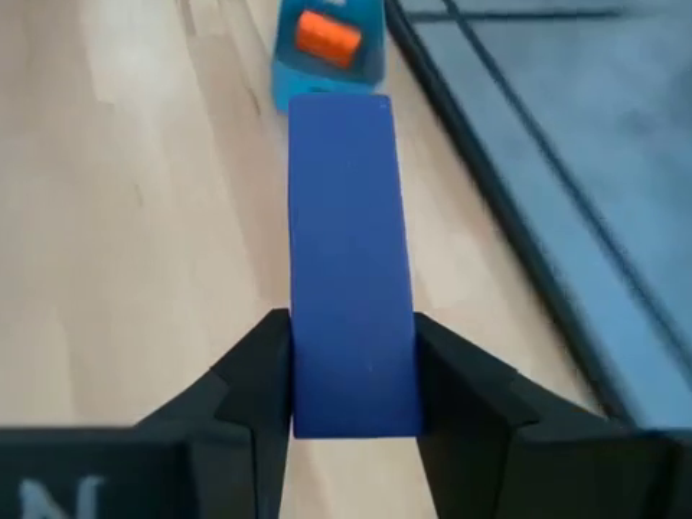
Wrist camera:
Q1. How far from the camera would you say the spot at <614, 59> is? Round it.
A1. Roughly 97 inches from the viewpoint.

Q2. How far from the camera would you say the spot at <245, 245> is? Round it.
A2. Roughly 14 inches from the viewpoint.

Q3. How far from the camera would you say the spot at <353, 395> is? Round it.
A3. Roughly 4 inches from the viewpoint.

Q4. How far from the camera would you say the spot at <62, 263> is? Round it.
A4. Roughly 12 inches from the viewpoint.

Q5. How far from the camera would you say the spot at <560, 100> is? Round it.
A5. Roughly 85 inches from the viewpoint.

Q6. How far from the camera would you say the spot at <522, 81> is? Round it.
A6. Roughly 84 inches from the viewpoint.

